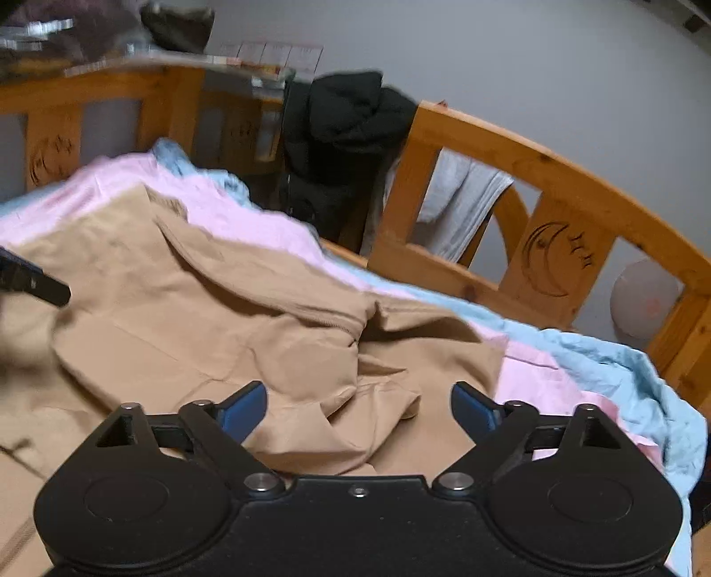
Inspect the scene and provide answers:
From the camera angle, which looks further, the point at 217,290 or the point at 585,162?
the point at 585,162

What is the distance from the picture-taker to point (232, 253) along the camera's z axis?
0.330m

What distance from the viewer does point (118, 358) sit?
0.683 ft

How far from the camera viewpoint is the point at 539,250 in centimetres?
38.7

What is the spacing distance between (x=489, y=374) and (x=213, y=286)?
0.261 meters

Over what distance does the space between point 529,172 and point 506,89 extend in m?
1.767

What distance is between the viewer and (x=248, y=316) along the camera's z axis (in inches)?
10.02

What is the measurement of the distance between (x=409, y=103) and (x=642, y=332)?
6.223ft

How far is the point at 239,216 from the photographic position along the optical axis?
0.424m

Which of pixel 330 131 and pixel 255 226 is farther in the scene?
pixel 330 131

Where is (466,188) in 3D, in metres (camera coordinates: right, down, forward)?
(0.267, -0.290, 0.772)

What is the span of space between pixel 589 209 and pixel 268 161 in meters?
0.894

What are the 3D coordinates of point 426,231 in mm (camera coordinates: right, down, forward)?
(175, -194, 859)

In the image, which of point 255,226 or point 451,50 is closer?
point 255,226

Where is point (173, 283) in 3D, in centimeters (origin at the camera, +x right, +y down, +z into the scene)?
(-16.2, -1.8, 25.5)

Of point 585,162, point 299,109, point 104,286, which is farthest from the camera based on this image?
point 585,162

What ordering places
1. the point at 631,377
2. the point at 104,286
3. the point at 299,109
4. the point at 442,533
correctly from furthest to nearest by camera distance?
the point at 299,109, the point at 631,377, the point at 104,286, the point at 442,533

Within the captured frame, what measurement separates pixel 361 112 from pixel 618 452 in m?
0.791

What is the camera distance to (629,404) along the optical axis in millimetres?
305

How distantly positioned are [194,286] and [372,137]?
58.5 cm

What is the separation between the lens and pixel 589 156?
1.474 metres

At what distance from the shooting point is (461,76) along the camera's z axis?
163.2cm

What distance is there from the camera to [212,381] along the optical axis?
0.226 metres
